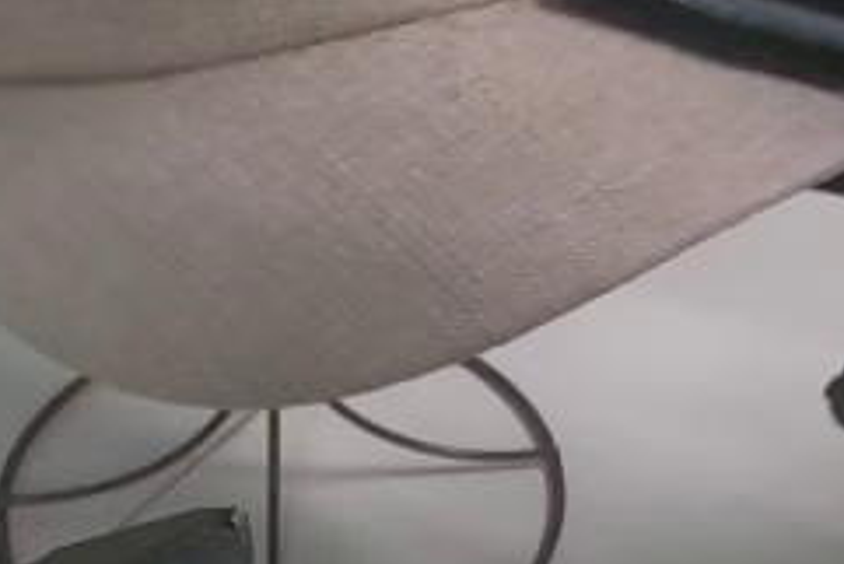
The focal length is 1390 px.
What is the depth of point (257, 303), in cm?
18.9
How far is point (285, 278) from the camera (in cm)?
18.8
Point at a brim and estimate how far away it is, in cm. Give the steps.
Pixel: (334, 218)
Edge pixels: (340, 42), (376, 387)
Size in the image = √((376 − 340)² + (387 − 42)²) = 347 px
Real size ≈ 4.8 cm
Depth = focal length × real size ÷ size in the image = 1390 × 4.8 ÷ 347 = 19.2 cm
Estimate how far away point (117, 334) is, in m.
0.195
